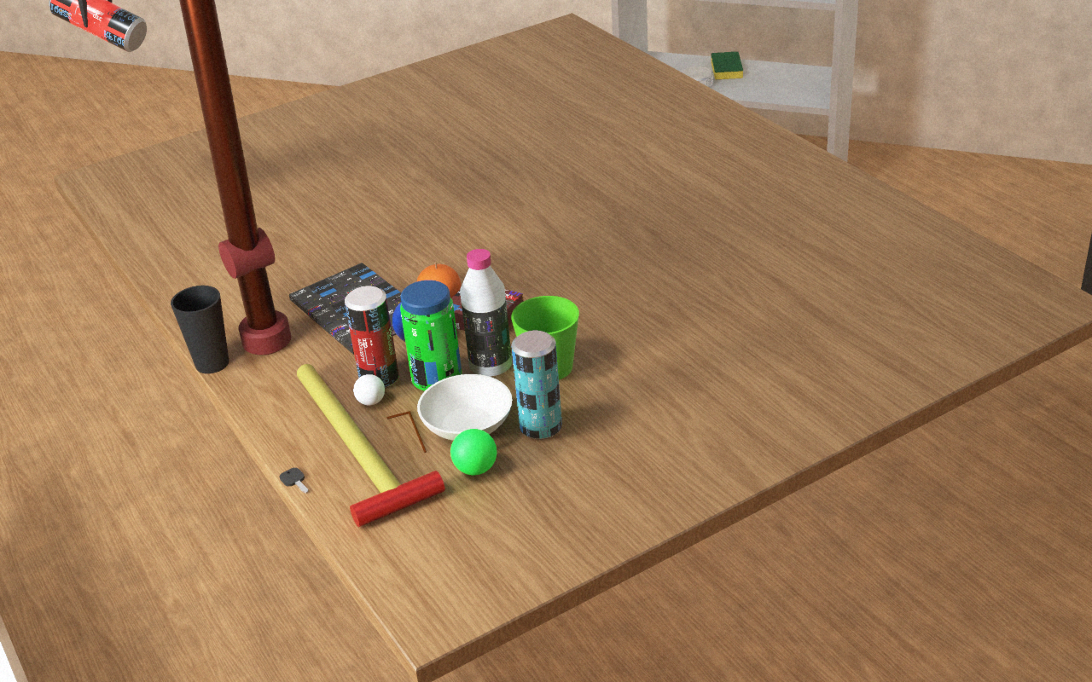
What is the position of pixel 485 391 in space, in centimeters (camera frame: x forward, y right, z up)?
(175.6, -7.8, -6.5)

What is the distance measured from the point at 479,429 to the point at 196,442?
4.981 ft

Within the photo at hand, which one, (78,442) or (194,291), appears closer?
(194,291)

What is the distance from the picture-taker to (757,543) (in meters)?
2.649

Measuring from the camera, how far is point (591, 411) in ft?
5.703

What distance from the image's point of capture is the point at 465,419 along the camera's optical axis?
1735 mm

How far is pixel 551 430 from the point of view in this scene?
169.2 cm

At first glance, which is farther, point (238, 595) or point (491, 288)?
point (238, 595)

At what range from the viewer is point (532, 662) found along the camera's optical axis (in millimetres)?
2446

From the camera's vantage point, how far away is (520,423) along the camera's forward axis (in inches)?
66.88

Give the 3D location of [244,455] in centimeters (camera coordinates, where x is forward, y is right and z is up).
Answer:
(296.8, -65.2, -24.8)

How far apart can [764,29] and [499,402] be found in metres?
2.396

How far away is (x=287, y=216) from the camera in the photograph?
7.184 feet

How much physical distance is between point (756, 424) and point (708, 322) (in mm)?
227

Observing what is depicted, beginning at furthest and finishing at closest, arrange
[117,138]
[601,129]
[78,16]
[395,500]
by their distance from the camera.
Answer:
[117,138] > [601,129] > [78,16] > [395,500]

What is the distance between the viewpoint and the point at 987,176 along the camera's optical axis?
371.5 cm

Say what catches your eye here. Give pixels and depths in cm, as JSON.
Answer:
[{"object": "cup", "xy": [202, 326], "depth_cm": 180.7}, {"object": "can", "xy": [104, 21], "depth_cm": 196.2}]

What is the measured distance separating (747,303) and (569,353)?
0.955 ft
